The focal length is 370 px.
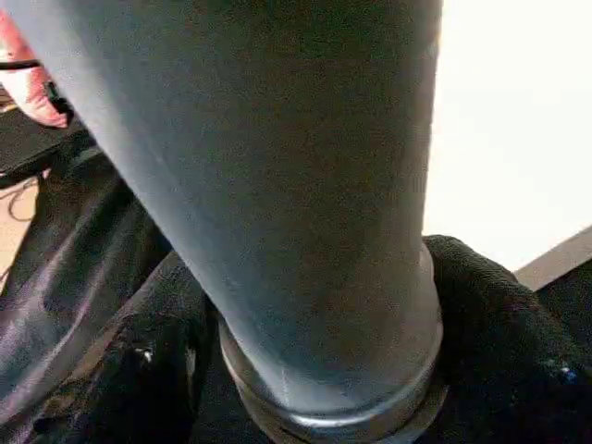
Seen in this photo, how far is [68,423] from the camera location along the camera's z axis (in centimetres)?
5.3

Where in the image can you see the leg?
[278,185]
